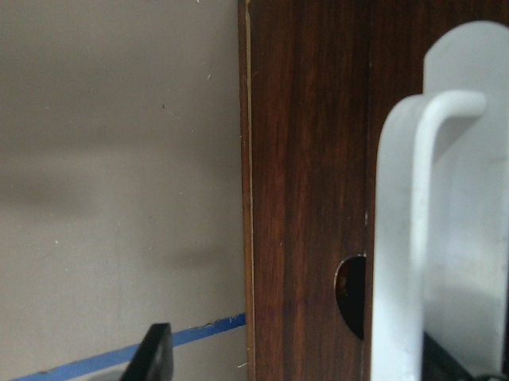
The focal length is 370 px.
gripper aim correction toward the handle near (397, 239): Right 2.6 cm, up 5.2 cm
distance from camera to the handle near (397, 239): 9.8 cm
